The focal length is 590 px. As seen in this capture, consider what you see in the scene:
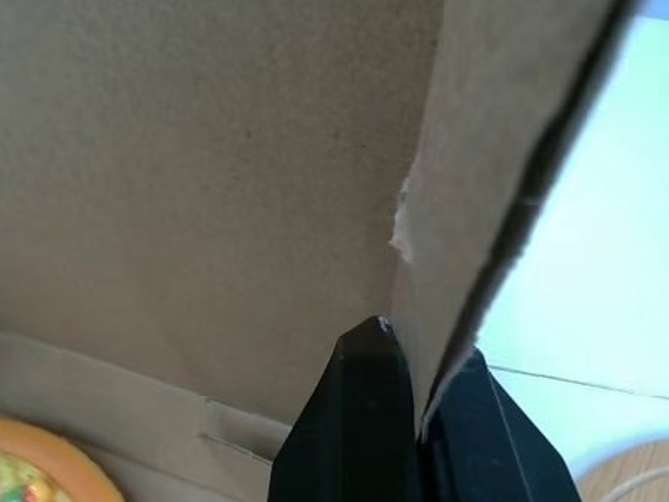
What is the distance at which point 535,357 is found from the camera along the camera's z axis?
0.878 ft

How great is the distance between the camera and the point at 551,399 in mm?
253

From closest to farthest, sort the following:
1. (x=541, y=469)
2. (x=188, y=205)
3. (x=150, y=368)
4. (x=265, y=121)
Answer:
1. (x=541, y=469)
2. (x=265, y=121)
3. (x=188, y=205)
4. (x=150, y=368)

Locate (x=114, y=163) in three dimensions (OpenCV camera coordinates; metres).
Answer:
(-0.041, -0.016, 0.110)

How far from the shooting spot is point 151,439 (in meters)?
0.218

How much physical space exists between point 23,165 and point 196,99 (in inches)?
2.25

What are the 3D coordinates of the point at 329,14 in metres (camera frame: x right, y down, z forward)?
(-0.001, -0.027, 0.069)

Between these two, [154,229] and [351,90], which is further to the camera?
[154,229]

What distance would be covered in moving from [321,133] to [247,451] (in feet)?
0.518

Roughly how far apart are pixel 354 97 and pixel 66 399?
19.8cm

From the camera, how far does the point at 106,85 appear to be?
0.094 meters

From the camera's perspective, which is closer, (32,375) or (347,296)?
(347,296)

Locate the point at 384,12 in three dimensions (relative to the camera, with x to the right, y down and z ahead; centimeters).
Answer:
(0.6, -2.7, 6.7)

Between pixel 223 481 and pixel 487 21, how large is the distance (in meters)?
0.194

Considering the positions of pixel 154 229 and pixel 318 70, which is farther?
pixel 154 229

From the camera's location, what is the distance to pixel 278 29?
2.89 inches

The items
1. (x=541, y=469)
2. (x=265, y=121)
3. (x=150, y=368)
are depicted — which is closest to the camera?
(x=541, y=469)

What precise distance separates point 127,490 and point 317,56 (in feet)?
0.664

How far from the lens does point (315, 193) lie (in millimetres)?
93

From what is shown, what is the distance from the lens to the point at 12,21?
0.298 feet

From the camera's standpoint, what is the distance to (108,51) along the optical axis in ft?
0.288

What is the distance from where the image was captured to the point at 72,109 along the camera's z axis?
0.335 feet

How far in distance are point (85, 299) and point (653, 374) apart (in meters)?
0.242
